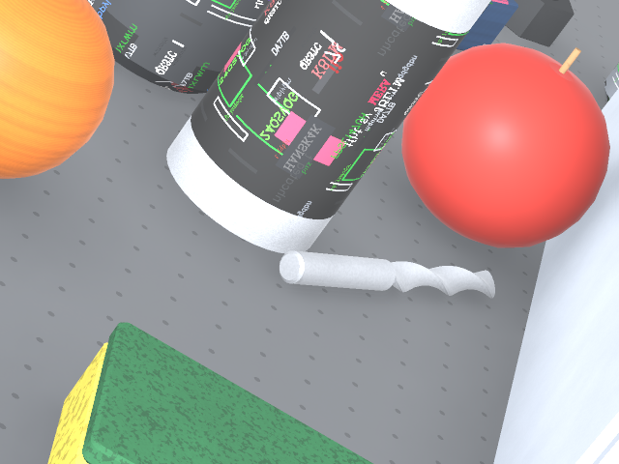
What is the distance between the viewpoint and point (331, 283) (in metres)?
0.71

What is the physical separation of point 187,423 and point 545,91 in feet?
0.94

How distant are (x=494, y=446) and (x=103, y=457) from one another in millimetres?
216

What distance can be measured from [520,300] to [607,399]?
20.3 cm

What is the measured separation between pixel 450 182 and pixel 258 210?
10.5 cm

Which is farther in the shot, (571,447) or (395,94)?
(395,94)

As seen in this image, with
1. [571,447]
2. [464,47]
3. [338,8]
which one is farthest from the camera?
[464,47]

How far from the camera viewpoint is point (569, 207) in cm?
79.5

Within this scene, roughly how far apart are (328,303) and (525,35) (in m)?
0.38

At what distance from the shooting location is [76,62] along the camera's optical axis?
61.7cm

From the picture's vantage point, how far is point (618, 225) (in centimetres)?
75.1

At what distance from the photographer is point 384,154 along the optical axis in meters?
0.84

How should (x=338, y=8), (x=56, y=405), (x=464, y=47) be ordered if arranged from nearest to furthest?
1. (x=56, y=405)
2. (x=338, y=8)
3. (x=464, y=47)

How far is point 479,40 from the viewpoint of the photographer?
1.00 meters

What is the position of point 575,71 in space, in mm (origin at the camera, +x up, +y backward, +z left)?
(77, -1073, -127)

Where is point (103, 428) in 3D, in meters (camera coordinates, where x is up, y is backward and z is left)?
(-0.045, -0.518, 0.047)

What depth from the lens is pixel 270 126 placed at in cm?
69.8

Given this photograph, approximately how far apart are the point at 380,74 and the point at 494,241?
0.441ft

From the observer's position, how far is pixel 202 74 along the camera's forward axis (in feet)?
2.52

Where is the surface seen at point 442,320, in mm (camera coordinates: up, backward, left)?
(-30, -753, -44)

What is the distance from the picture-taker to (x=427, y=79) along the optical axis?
70.2 centimetres

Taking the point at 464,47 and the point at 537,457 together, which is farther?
the point at 464,47
